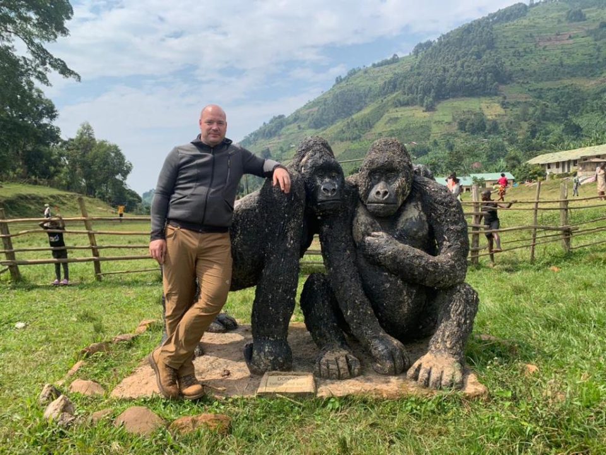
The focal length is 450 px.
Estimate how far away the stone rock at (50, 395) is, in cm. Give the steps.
Edge pixels: (39, 403), (55, 386)
True size ≈ 15.6 cm
Size in the image = √((55 − 39)² + (403 − 386)²) = 23 px
Distance = focal length × true size / size in the image = 450 × 15.6 / 23 = 305.2 cm
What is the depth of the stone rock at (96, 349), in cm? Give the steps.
Edge pixels: (80, 353), (110, 343)
True size ≈ 28.3 cm
Size in the image = √((110 − 80)² + (353 − 343)²) = 32 px
Distance = focal length × true size / size in the image = 450 × 28.3 / 32 = 398.0 cm
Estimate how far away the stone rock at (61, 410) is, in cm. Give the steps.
Edge pixels: (44, 418), (70, 400)
True size ≈ 19.0 cm
Size in the image = √((70 − 44)² + (418 − 400)²) = 32 px
Distance = focal length × true size / size in the image = 450 × 19.0 / 32 = 267.2 cm
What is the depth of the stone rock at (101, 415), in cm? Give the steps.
Edge pixels: (88, 420), (112, 410)
True size ≈ 15.7 cm
Size in the image = √((112 − 88)² + (420 − 410)²) = 26 px
Distance = focal length × true size / size in the image = 450 × 15.7 / 26 = 271.7 cm
